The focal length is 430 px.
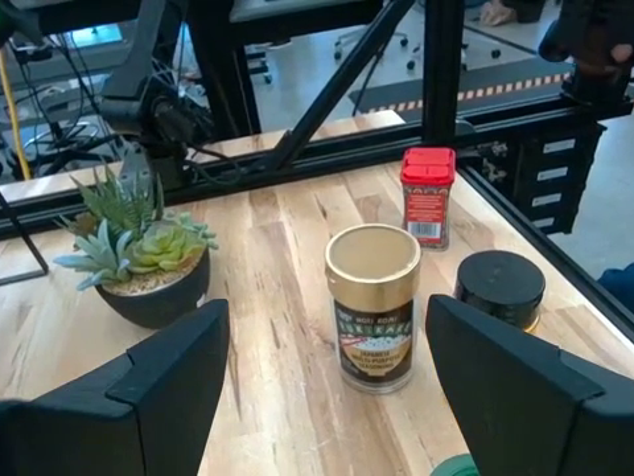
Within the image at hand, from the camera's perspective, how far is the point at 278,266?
440mm

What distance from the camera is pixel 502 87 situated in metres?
2.281

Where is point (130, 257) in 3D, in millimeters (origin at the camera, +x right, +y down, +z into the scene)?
(-151, 15, 337)

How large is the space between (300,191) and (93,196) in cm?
26.5

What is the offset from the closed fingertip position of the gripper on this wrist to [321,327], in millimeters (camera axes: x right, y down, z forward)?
(-1, 56, 257)

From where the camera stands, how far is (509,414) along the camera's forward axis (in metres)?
0.075

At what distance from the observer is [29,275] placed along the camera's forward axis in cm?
46.8

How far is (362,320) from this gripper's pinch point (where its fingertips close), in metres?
0.159

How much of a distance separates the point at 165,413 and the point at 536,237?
0.446 metres

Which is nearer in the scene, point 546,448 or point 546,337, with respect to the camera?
point 546,448

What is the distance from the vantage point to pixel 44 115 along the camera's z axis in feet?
6.122

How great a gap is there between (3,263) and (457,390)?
22.45 inches

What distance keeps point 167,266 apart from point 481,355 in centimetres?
29.9

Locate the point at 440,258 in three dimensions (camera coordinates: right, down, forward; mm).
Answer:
(120, 20, 425)

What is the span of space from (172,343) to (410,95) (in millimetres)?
2637

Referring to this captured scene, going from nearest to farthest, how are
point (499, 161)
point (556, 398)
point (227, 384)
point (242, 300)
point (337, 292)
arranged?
point (556, 398) → point (337, 292) → point (227, 384) → point (242, 300) → point (499, 161)

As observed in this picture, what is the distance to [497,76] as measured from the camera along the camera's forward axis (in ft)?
7.991

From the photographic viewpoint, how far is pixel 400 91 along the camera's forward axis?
2590mm

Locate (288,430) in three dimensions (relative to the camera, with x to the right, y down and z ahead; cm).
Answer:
(-2.0, 13.3, 29.4)

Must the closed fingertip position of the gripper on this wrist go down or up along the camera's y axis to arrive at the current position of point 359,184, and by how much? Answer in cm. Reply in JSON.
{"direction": "up", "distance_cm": 8.9}

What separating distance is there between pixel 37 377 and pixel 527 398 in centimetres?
40.3

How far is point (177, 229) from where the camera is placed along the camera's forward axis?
0.370 metres

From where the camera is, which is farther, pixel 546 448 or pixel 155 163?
pixel 155 163

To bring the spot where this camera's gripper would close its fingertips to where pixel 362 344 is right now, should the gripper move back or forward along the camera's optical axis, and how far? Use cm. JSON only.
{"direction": "forward", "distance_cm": 16.9}

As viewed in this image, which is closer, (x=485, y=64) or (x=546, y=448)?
(x=546, y=448)

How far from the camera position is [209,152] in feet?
1.963

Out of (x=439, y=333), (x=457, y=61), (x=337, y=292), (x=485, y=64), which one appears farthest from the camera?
(x=485, y=64)
